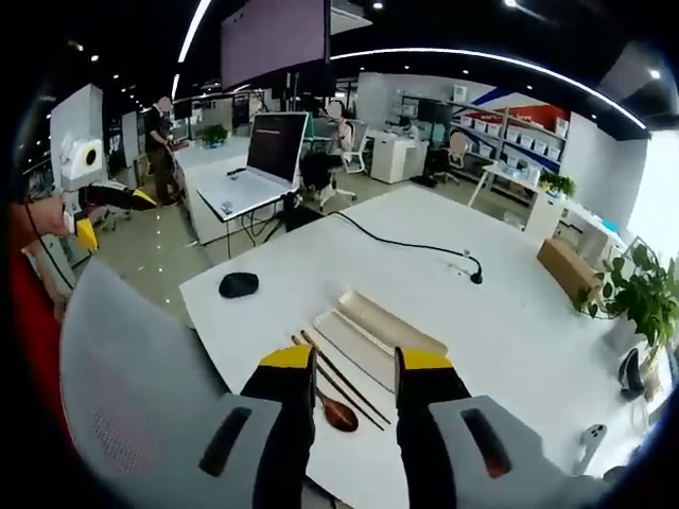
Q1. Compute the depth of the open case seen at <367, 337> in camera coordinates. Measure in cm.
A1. 40.2 centimetres.

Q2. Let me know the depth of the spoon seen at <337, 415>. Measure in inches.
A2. 10.5 inches.

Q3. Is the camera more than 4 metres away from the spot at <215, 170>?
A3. No.

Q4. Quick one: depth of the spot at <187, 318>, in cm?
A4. 124.4 centimetres.

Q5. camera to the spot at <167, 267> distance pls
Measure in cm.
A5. 161.4 centimetres.

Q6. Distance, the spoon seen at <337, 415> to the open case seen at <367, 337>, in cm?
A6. 16.5 centimetres.

